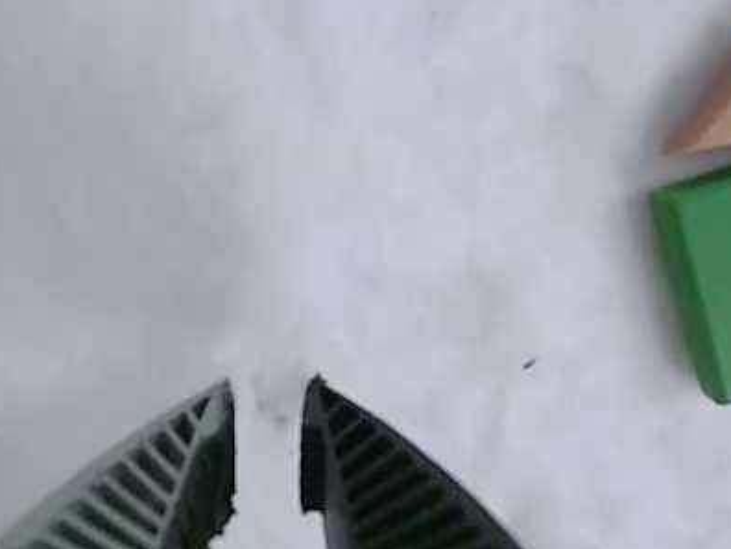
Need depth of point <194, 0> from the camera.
Looks like 12.7 cm.
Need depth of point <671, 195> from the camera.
Looks like 12.8 cm.
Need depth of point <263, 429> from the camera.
Looks like 14.2 cm.
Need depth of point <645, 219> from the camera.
Looks like 13.5 cm.
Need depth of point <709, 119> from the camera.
Looks like 12.6 cm.
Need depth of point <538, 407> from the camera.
Looks like 14.2 cm.
